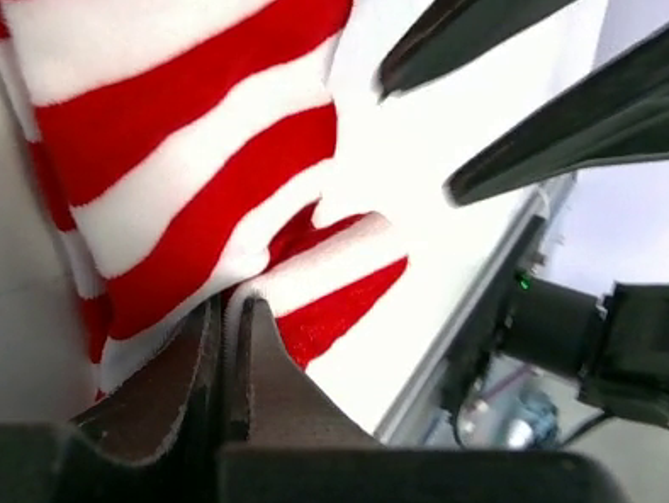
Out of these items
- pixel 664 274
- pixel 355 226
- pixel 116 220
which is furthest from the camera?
pixel 664 274

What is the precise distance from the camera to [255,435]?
0.244 feet

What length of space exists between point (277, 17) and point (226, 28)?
0.015 metres

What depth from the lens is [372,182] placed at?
228mm

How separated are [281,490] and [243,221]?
10.8cm

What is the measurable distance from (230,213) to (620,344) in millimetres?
380

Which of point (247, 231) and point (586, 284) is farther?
point (586, 284)

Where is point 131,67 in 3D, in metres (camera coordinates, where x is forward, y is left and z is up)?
(0.099, 0.031, 0.029)

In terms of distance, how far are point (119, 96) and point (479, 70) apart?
0.234m

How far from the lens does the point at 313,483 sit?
3.3cm

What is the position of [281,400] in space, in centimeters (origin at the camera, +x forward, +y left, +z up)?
(8.8, 0.7, -2.0)

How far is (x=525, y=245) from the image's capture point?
523mm

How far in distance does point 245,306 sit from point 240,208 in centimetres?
2.0

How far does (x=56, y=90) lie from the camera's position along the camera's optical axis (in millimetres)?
91

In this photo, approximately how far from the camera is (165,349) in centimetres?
10.7

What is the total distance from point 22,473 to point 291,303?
11.9 cm

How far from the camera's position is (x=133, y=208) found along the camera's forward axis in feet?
0.358

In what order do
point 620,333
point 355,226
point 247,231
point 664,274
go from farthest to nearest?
point 664,274 → point 620,333 → point 355,226 → point 247,231

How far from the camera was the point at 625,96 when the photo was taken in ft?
0.378

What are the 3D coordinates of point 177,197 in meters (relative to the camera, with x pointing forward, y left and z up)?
(0.117, 0.028, 0.010)

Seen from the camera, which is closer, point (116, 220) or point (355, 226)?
point (116, 220)

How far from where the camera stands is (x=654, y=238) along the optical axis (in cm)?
73.6
